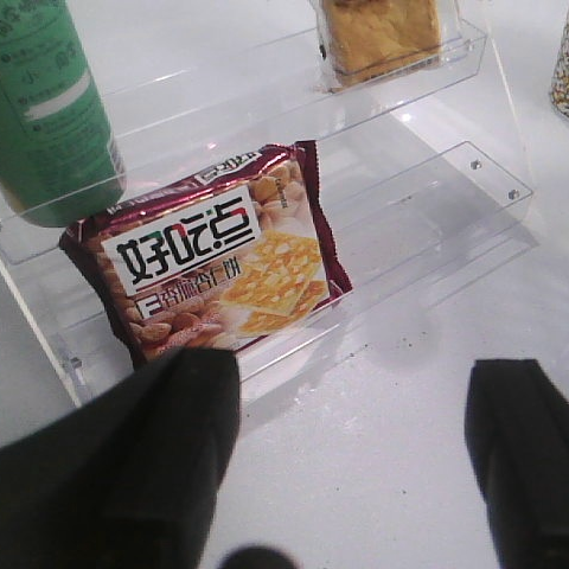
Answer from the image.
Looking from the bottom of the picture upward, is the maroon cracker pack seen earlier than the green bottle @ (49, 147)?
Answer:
yes
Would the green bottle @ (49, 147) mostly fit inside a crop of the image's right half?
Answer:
no
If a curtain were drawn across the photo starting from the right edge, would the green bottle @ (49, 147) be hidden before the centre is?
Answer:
no
